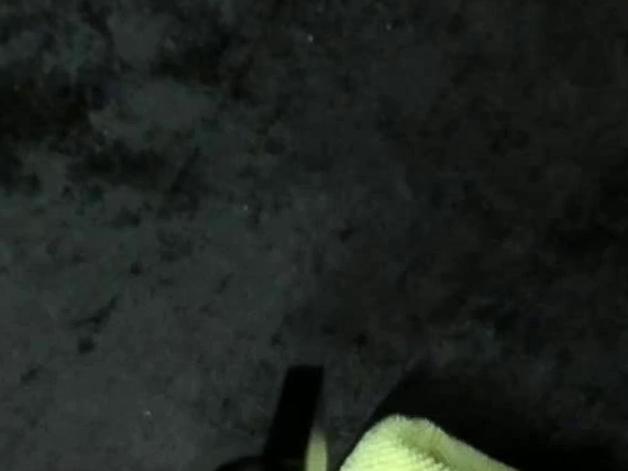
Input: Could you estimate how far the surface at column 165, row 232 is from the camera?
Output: About 22 centimetres.
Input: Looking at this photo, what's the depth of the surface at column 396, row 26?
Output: It's 19 centimetres away.
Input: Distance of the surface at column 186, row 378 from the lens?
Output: Depth: 23 centimetres.
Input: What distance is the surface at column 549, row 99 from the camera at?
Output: It's roughly 20 centimetres from the lens.
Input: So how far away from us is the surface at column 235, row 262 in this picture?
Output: Depth: 22 centimetres.
